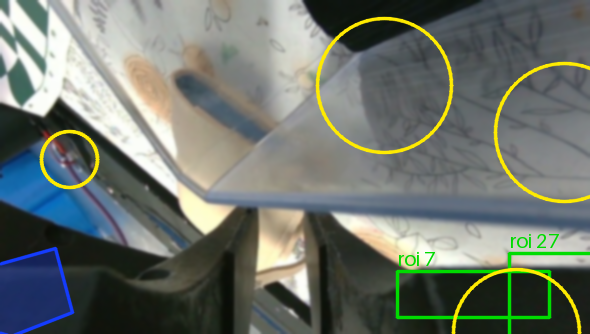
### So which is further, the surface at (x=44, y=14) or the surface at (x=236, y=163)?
The surface at (x=44, y=14)

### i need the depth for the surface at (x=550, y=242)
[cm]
Around 10.3 cm

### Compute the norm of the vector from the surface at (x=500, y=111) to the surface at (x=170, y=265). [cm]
Around 8.2 cm

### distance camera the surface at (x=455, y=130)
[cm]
Around 9.9 cm

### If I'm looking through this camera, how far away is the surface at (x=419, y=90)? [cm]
Around 9.8 cm

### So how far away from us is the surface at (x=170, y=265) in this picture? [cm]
Around 8.1 cm

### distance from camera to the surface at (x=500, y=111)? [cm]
Around 8.8 cm

